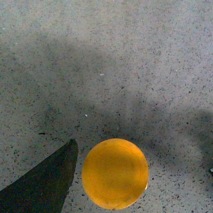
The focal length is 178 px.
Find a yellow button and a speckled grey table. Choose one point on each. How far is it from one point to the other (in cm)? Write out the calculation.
Yellow button: pixel (115, 174), depth ~ 9.3 cm
Speckled grey table: pixel (167, 66), depth ~ 22.5 cm
Gap in the image plane ~ 10.4 cm
Depth gap = 22.5 - 9.3 = 13.2 cm
Straight-line distance = sqrt(gap in the image plane**2 + depth gap**2) = sqrt(10.4**2 + 13.2**2) = 16.8 cm
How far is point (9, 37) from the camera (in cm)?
24.4
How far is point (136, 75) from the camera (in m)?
0.22
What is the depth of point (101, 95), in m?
0.20
